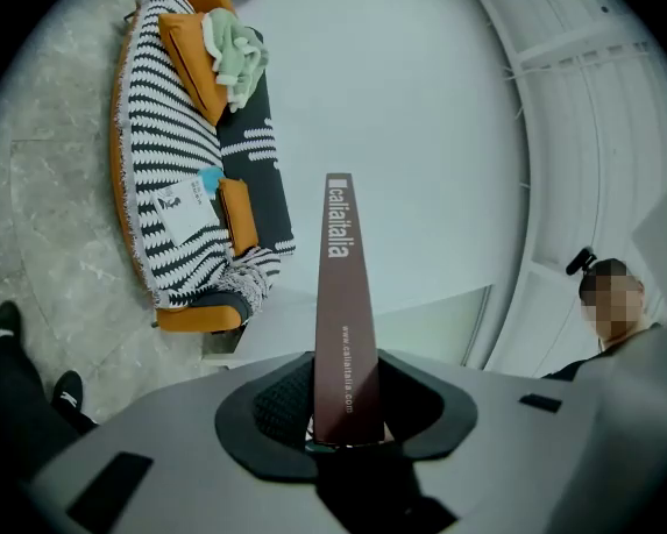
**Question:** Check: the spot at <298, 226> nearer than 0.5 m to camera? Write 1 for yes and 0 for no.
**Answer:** 0

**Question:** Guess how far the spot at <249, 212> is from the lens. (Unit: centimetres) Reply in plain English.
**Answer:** From the viewpoint of this photo, the spot at <249, 212> is 87.9 cm away.

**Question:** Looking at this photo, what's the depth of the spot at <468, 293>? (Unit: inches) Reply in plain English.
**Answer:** The depth of the spot at <468, 293> is 61.9 in.

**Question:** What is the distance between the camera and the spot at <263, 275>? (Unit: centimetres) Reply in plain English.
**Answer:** The distance from the camera to the spot at <263, 275> is 75.7 cm.

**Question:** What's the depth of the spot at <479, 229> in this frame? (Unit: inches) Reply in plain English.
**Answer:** Seen from the camera, the spot at <479, 229> lies at a depth of 46.1 in.

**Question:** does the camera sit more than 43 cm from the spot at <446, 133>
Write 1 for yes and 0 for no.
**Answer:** 1

